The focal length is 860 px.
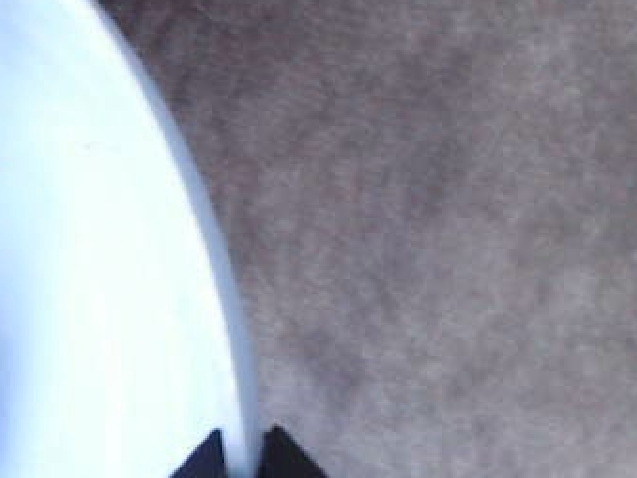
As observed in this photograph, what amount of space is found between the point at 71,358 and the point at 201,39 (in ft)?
0.402

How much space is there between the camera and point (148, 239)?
0.139m

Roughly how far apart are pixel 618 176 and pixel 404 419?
2.96 inches

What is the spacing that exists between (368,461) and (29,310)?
0.322 ft

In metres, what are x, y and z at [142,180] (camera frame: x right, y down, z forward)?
(-0.028, -0.009, 0.136)

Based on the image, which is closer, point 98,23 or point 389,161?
point 98,23

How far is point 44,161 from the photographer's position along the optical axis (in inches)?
5.87

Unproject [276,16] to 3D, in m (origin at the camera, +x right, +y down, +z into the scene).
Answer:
(-0.012, -0.061, 0.237)

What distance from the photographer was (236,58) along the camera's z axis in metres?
0.242

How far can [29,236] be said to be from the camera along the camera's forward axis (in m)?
0.156

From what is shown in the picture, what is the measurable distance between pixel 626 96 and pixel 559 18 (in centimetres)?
2.4

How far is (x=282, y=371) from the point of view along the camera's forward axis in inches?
9.06

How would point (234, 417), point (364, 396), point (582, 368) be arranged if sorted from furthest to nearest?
point (364, 396)
point (582, 368)
point (234, 417)

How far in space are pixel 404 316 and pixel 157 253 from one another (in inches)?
3.65

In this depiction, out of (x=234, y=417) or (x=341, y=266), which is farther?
(x=341, y=266)

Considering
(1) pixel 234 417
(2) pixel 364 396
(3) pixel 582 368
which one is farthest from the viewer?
(2) pixel 364 396

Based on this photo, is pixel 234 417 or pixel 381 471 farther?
pixel 381 471

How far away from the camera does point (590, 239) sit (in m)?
0.197

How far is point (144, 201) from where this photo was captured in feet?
0.448

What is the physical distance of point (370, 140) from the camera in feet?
0.729

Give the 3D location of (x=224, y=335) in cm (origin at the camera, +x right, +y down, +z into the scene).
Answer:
(-1.1, 1.2, 10.3)

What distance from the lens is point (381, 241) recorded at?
21.9cm

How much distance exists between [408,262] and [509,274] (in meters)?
0.025
